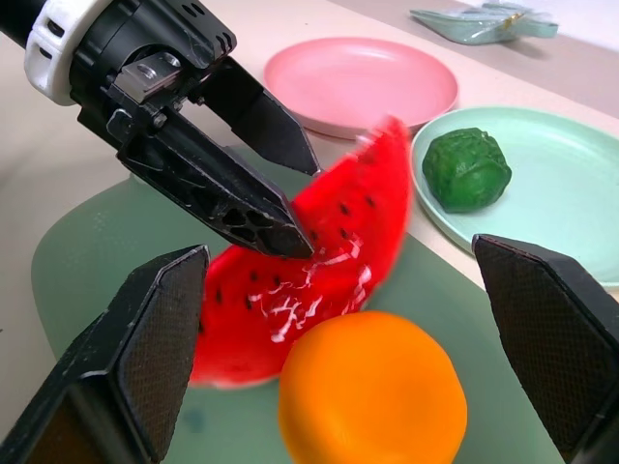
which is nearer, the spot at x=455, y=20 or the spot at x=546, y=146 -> the spot at x=546, y=146
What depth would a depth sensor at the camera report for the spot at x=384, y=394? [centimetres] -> 13.5 cm
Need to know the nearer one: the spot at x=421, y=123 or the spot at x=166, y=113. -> the spot at x=166, y=113
